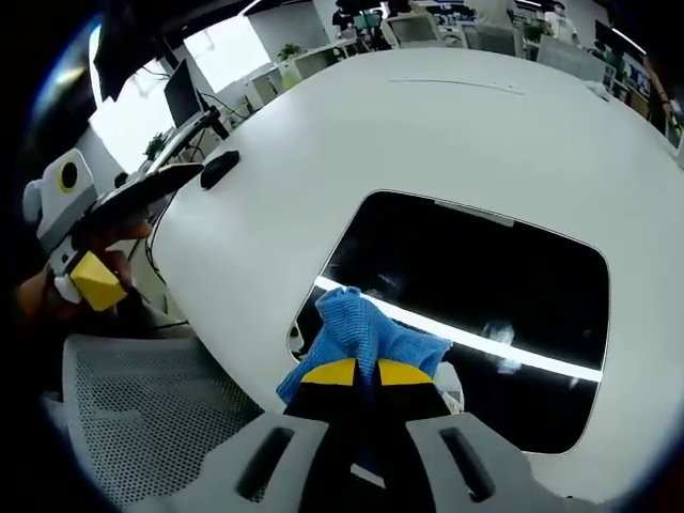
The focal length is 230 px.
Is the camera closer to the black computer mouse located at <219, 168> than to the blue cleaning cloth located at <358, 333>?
no
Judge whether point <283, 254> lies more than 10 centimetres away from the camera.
yes
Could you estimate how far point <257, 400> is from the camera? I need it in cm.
About 14.2 centimetres.
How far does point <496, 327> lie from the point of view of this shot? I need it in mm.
Roughly 116 millimetres.
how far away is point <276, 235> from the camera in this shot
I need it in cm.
It's 22.4 centimetres away.
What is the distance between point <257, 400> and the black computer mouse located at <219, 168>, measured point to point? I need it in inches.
Around 16.3 inches.
